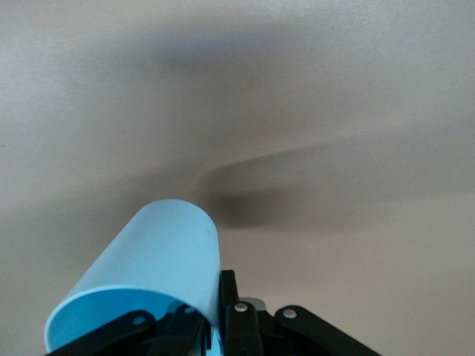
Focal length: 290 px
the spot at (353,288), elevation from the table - 0.0 centimeters.
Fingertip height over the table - 7.7 centimeters.
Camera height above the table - 19.1 centimeters.
